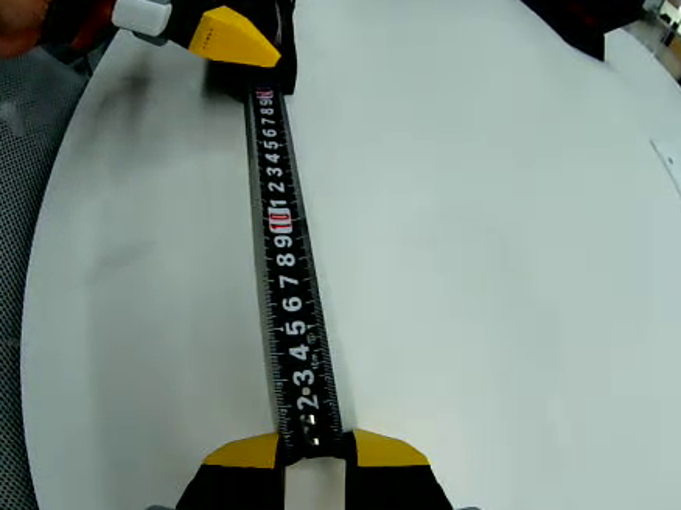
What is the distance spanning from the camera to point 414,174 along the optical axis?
0.174m

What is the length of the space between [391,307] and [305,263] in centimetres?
4.4

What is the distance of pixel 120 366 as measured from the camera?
5.03 inches

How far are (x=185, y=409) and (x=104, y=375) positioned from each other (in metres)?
0.049

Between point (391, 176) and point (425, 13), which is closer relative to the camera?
point (391, 176)

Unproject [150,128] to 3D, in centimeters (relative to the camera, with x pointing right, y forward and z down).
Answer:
(-13.0, 18.9, -9.0)

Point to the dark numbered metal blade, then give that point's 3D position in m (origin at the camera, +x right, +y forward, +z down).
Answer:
(285, 261), at (-0.022, 0.130, 0.003)

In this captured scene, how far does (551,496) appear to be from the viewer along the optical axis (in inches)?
4.25

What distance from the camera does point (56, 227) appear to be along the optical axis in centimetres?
15.7

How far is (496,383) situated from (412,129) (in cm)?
14.9

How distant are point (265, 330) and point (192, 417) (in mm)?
53

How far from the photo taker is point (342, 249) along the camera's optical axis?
15.6 centimetres

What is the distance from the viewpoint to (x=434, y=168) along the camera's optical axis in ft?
0.581

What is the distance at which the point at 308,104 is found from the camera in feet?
0.640

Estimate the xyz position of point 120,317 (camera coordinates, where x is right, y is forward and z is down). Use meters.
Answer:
(-0.110, 0.137, 0.031)

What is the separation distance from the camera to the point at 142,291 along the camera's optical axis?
5.64 inches

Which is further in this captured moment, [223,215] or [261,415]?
[223,215]

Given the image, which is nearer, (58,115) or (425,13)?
(58,115)
